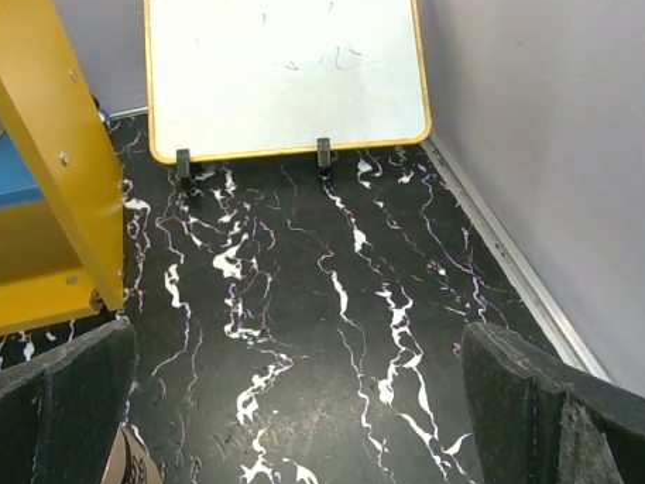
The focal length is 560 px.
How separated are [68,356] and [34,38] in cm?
38.5

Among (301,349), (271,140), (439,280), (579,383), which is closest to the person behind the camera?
(579,383)

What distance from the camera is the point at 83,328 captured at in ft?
1.559

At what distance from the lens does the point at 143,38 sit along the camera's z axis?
68.9cm

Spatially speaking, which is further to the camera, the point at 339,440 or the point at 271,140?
the point at 271,140

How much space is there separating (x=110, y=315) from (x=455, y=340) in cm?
29.6

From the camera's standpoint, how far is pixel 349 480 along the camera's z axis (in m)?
0.372

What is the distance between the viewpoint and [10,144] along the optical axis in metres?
0.420

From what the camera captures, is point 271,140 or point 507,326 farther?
point 271,140

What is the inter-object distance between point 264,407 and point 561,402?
349 millimetres

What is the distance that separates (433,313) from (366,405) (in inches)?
4.02

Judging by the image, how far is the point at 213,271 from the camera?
0.512 meters

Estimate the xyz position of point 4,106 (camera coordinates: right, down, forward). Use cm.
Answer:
(-19.4, -8.3, 34.2)

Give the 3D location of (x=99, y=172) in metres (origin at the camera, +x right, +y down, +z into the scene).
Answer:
(-0.208, -0.064, 0.522)

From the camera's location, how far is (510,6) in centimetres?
48.3

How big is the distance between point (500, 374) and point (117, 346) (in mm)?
90

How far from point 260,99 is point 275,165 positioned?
72mm

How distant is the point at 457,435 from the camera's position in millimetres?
389

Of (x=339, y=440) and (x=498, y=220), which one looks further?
(x=498, y=220)

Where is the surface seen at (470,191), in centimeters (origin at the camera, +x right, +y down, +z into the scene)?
(15.2, -5.2, 57.2)

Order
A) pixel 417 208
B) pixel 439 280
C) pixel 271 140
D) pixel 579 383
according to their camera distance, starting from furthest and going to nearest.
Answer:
pixel 271 140, pixel 417 208, pixel 439 280, pixel 579 383

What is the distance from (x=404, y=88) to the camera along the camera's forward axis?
1.973 feet

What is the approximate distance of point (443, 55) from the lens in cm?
63.0
